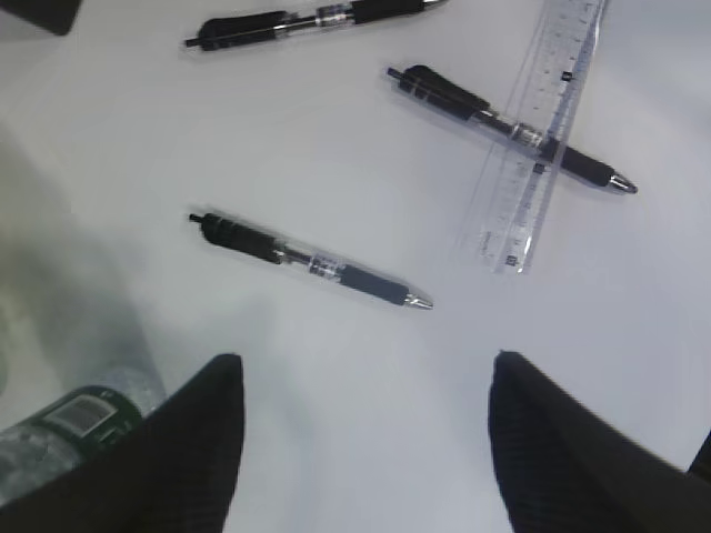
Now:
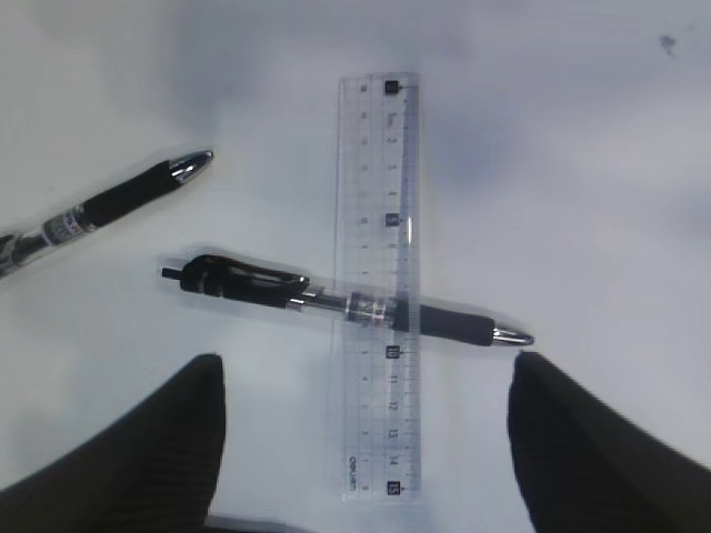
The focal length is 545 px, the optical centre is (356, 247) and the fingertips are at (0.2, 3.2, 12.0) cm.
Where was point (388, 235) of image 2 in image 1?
[560, 86]
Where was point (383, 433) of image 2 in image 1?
[516, 222]
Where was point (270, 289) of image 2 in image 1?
[463, 102]
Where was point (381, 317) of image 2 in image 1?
[537, 143]
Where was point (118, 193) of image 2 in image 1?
[380, 2]
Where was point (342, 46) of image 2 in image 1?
out of view
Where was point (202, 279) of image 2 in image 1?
[416, 83]
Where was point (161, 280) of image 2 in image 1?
[385, 76]
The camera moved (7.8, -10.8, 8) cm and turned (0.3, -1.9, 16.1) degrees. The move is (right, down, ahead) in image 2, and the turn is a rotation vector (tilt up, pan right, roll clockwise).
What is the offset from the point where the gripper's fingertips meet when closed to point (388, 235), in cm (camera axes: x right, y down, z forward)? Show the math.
Match in image 1: (560, 86)
Lens distortion: small
Without the rotation = (560, 86) rotated by (-0.3, 1.9, -16.1) degrees = (527, 34)
Shift in y = 34 - 235 = -201 px
Pixels from centre = 34 - 247 = -213 px
Depth = (focal length × move down - pixels from centre × move ahead) / shift = (545 × (-10.8) - (-213) × 8) / (-201) = (-5886 - (-1704)) / (-201) = -4182 / (-201) = 20.8 cm
Right of the camera = (x - centre x) × depth / focal length = (388 - 356) × 20.8 / 545 = 1.2 cm
Down from the camera = (y - centre y) × depth / focal length = (235 - 247) × 20.8 / 545 = -0.5 cm
Offset = (right, down, depth) - fingertips = (1.2, -0.5, 20.8) - (0.2, 3.2, 12.0) = (1.0, -3.7, 8.8) cm
Between the fingers? no
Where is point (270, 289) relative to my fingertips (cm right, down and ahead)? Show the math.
Match in image 1: (463, 102)
Lens distortion: small
Without the rotation = (463, 102) rotated by (-0.3, 1.9, -16.1) degrees = (437, 78)
Shift in y = 78 - 289 = -211 px
Pixels from centre = 78 - 247 = -169 px
Depth = (focal length × move down - pixels from centre × move ahead) / shift = (545 × (-10.8) - (-169) × 8) / (-211) = (-5886 - (-1352)) / (-211) = -4534 / (-211) = 21.5 cm
Right of the camera = (x - centre x) × depth / focal length = (270 - 356) × 21.5 / 545 = -3.4 cm
Down from the camera = (y - centre y) × depth / focal length = (289 - 247) × 21.5 / 545 = 1.7 cm
Offset = (right, down, depth) - fingertips = (-3.4, 1.7, 21.5) - (0.2, 3.2, 12.0) = (-3.6, -1.5, 9.5) cm
Between the fingers? no
